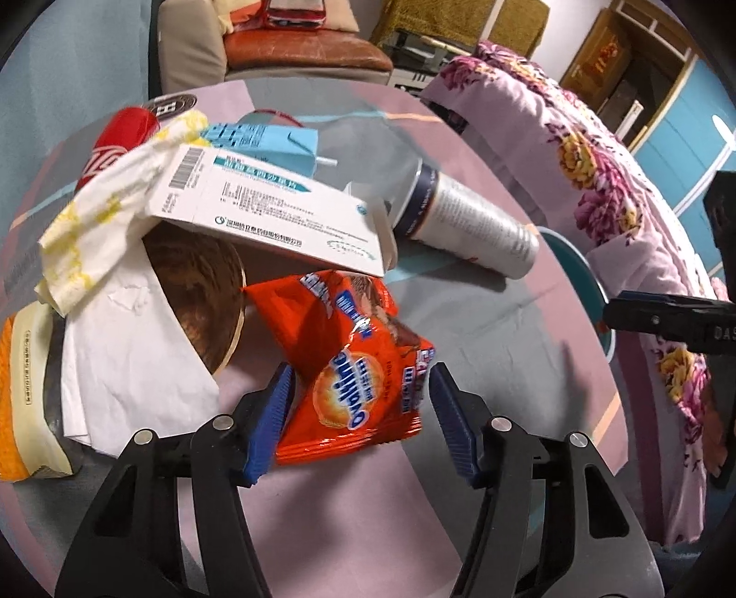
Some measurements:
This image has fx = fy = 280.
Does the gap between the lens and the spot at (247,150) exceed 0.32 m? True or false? false
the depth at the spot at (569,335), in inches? 8.0 in
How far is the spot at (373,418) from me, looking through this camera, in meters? 0.105 m
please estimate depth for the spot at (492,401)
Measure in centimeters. 15.7 cm
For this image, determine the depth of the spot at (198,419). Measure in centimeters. 9.1 cm
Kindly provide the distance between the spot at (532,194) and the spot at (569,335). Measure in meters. 0.417 m
